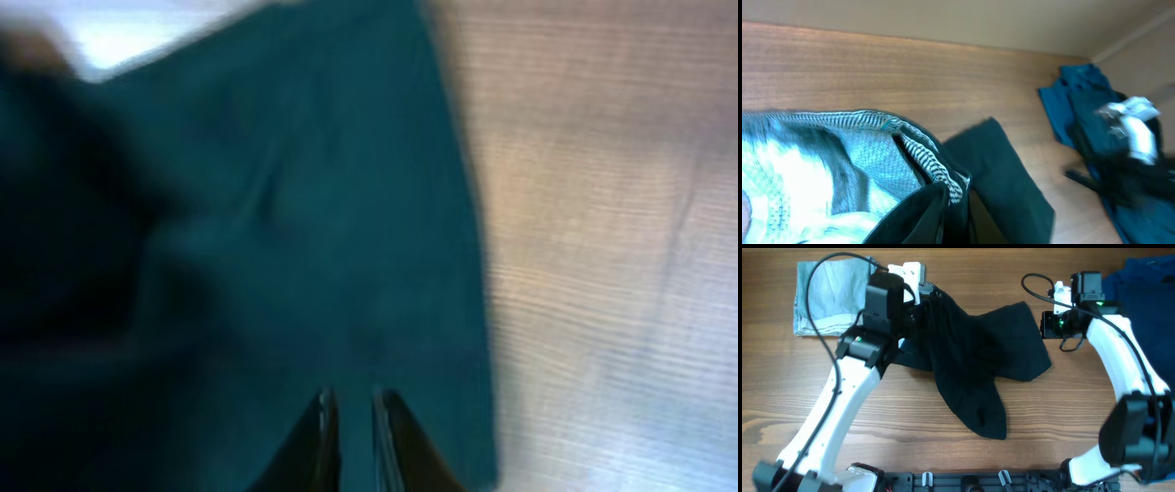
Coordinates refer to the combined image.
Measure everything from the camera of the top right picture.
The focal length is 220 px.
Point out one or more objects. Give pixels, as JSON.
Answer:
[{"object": "grey-lined waistband", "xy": [925, 159]}]

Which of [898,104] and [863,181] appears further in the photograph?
[898,104]

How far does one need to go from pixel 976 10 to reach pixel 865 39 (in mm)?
236

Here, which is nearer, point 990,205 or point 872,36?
point 990,205

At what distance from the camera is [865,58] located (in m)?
0.417

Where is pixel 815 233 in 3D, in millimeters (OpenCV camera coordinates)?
(-176, 136, 267)

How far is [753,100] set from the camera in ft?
1.014

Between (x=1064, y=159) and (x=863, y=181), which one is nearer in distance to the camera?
(x=863, y=181)

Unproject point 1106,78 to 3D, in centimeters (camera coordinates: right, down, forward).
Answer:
(53.0, -15.9, 77.8)

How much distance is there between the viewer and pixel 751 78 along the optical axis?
1.053ft

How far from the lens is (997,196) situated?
40.4 centimetres

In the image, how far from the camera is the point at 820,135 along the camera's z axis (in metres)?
0.306

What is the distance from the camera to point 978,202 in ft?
0.260

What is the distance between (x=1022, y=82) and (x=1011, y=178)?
27.6 centimetres

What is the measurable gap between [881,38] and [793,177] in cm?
30.6

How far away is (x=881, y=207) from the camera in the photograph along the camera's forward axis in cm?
30.6

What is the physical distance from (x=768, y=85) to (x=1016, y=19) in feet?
1.653

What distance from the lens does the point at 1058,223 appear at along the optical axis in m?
0.444
